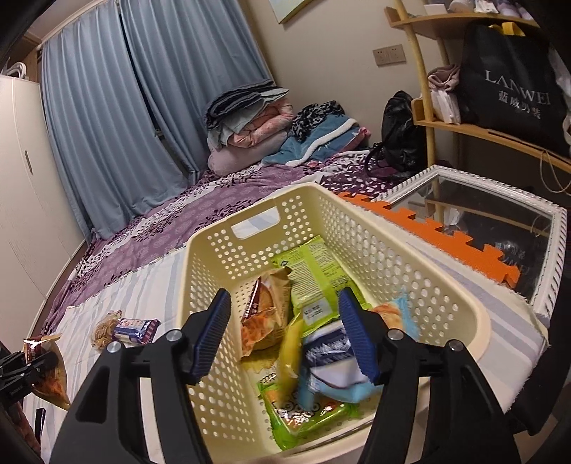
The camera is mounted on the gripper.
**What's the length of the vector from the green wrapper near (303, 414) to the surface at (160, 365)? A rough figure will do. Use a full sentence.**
distance from the green wrapper near (303, 414) to the surface at (160, 365) is roughly 0.14 meters

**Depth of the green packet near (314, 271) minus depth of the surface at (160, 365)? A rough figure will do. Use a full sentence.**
The depth gap between the surface at (160, 365) and the farther green packet near (314, 271) is 0.19 meters.

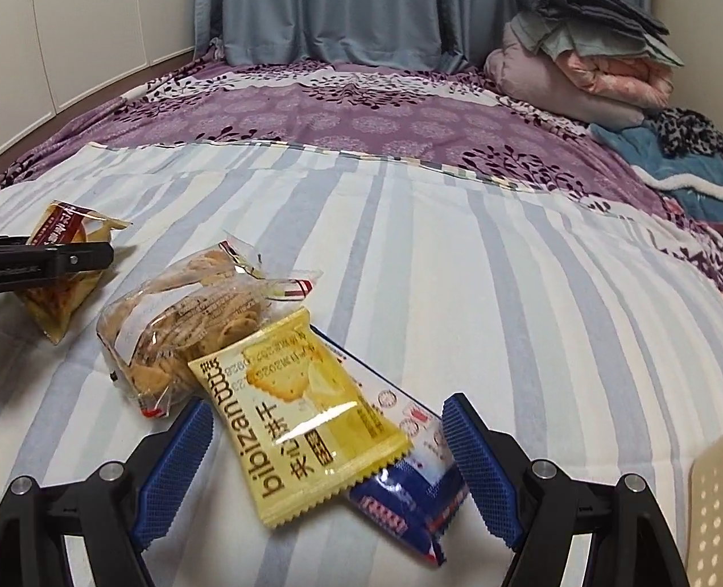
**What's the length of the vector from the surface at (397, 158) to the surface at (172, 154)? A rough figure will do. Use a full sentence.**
distance from the surface at (397, 158) to the surface at (172, 154) is roughly 0.37 meters

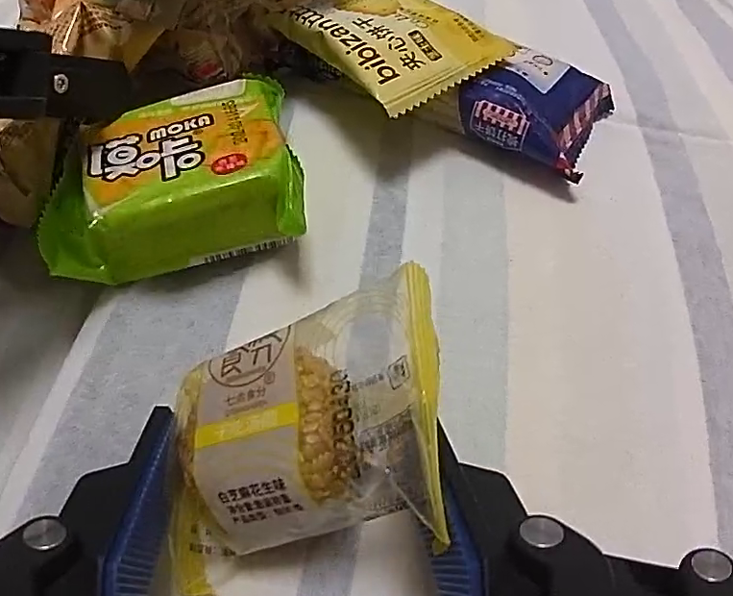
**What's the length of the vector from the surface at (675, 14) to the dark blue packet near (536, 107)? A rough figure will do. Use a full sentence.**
distance from the surface at (675, 14) to the dark blue packet near (536, 107) is roughly 0.18 meters

